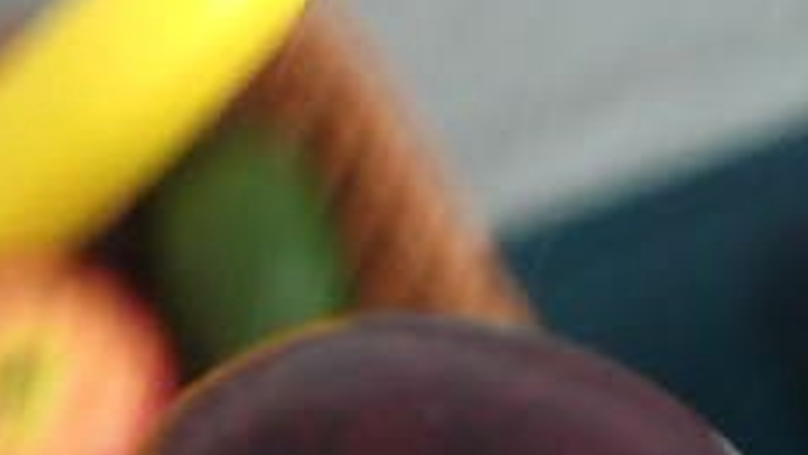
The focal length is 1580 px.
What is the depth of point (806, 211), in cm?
47.2
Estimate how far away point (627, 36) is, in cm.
49.3
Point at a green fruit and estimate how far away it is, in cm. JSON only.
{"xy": [250, 260], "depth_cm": 36.7}
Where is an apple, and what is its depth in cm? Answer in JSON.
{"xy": [22, 383], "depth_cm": 33.4}
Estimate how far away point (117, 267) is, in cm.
38.1
